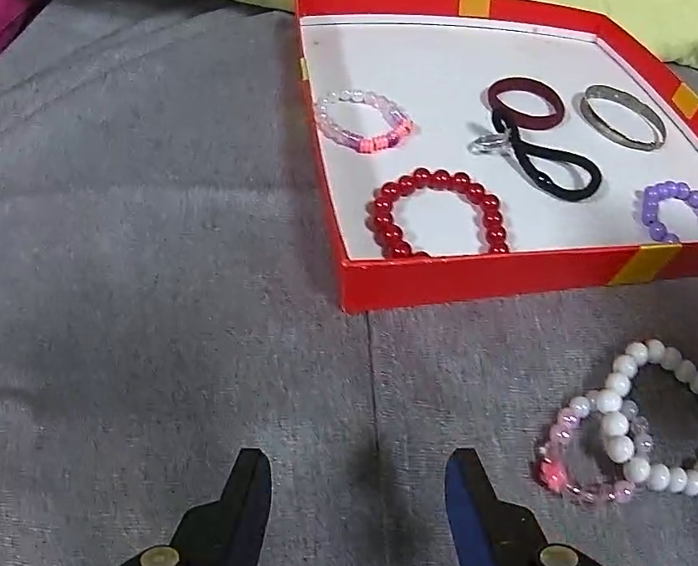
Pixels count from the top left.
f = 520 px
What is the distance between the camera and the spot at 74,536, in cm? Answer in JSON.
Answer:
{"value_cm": 13.8}
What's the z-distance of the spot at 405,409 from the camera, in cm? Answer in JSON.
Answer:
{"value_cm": 17.2}
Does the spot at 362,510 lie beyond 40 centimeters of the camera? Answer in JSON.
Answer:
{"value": false}
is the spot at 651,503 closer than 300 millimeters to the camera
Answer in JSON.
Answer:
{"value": true}
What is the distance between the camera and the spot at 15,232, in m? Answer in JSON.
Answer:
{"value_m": 0.219}
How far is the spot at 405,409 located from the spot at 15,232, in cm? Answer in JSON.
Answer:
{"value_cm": 20.6}
